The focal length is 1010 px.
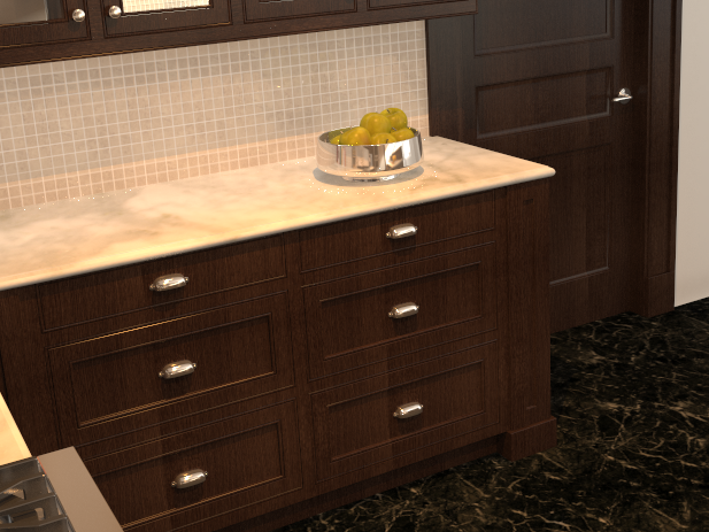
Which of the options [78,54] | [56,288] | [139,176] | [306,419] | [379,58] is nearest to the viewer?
[56,288]

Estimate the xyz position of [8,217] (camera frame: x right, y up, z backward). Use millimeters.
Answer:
(-947, 133, -2763)

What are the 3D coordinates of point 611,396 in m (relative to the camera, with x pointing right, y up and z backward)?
(0.89, -0.45, -3.55)

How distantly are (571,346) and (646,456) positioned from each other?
0.85 m

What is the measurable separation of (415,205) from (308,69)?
0.68 metres

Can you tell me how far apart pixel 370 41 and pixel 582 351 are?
58.5 inches

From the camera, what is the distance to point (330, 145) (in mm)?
2856

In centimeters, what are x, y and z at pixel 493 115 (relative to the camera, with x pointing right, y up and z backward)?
(51, 55, -370)

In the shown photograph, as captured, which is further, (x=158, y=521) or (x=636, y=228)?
(x=636, y=228)

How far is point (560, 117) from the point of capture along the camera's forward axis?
3853mm

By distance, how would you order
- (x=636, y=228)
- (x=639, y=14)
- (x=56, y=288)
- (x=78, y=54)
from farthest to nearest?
(x=636, y=228), (x=639, y=14), (x=78, y=54), (x=56, y=288)

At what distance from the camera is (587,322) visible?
4176mm

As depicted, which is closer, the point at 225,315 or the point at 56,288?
the point at 56,288

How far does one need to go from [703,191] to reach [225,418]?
8.04 feet

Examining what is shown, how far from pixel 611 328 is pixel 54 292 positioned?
2.48 meters

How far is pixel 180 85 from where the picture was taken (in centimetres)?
300

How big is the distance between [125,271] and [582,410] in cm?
174

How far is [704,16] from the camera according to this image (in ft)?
13.0

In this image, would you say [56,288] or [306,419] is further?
[306,419]

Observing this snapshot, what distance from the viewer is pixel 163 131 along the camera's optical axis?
9.88 ft

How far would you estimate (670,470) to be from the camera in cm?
309

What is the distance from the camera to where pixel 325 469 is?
9.42 ft

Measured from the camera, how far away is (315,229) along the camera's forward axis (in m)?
2.65
